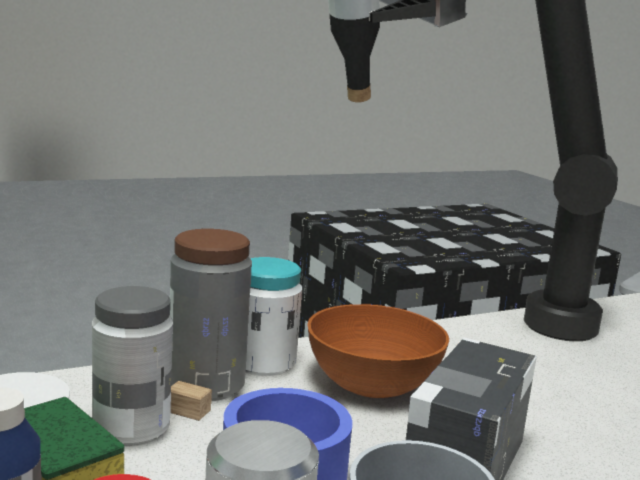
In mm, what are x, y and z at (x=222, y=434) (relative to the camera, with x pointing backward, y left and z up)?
(-370, 47, -93)

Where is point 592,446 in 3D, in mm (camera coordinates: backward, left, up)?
(-655, -231, -175)

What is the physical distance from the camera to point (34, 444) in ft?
1.513

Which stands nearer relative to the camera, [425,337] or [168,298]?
[168,298]

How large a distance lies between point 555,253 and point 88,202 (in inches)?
153.23

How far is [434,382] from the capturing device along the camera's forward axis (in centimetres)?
56.7

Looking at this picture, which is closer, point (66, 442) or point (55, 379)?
point (66, 442)

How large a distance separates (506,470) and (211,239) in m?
0.304

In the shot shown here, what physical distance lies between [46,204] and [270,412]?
157.78 inches

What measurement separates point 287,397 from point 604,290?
147.2 centimetres

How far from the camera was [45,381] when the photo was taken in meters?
0.680

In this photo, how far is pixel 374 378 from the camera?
2.191 ft

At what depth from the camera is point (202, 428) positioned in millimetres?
632

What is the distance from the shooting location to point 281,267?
73.0 centimetres

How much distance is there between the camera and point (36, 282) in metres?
3.118

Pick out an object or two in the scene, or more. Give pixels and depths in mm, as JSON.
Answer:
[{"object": "jar", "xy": [210, 309], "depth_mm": 647}]

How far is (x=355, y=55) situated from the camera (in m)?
0.936

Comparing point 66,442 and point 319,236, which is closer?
point 66,442
